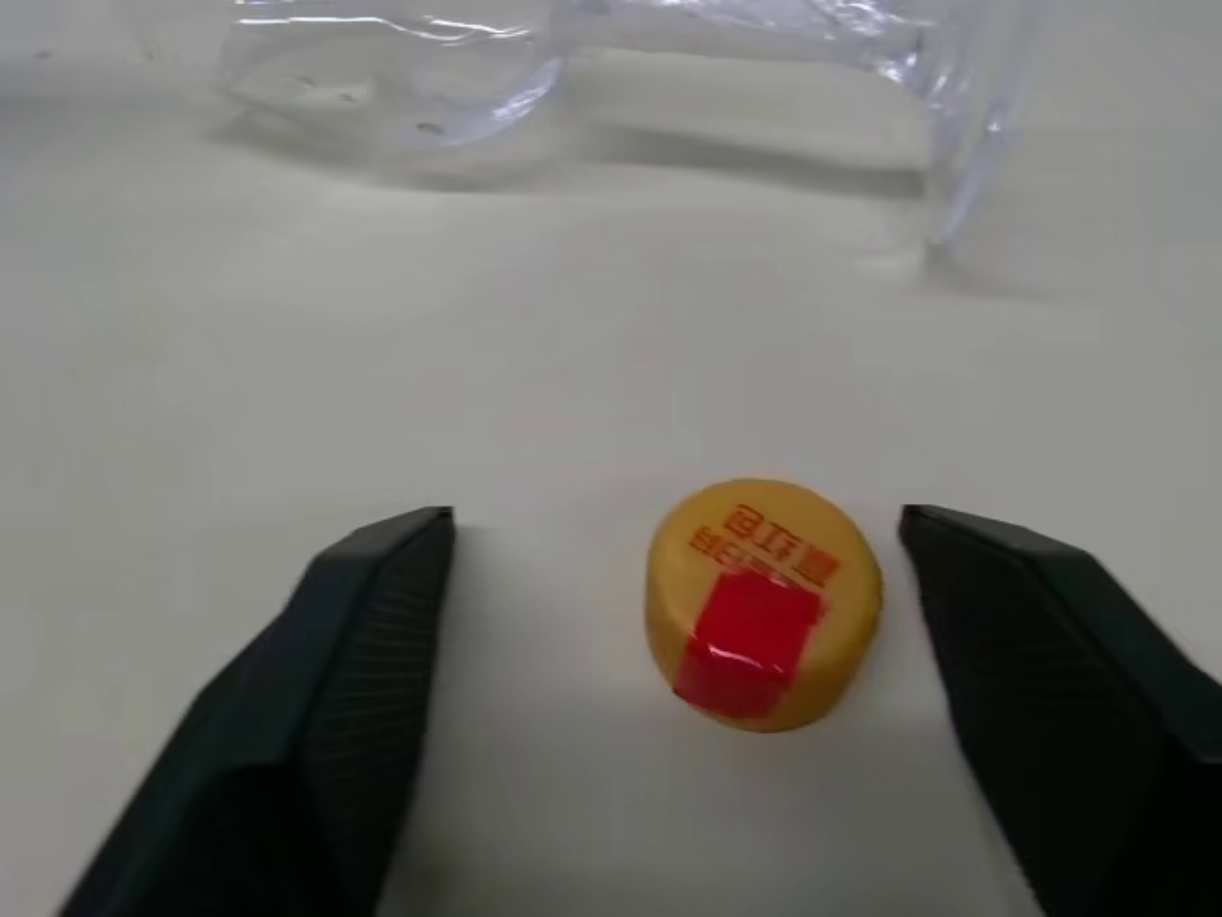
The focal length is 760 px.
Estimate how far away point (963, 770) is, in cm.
8.9
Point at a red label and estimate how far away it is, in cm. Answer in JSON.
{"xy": [757, 621], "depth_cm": 8.5}
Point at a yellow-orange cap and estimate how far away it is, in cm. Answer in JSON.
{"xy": [766, 581], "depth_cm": 8.8}
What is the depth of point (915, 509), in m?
0.093
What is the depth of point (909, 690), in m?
0.095
